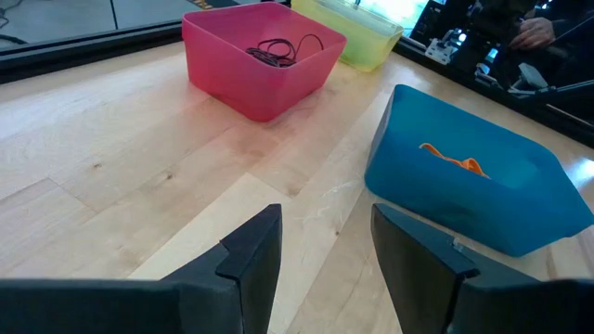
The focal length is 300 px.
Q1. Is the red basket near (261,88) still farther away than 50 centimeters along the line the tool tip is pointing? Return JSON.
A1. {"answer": false}

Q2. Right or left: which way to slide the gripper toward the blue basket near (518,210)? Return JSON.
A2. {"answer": "right"}

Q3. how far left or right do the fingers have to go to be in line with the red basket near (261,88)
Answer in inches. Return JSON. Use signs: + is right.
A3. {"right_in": -1.9}

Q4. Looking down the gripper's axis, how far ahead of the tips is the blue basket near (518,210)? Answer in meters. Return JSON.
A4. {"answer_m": 0.124}

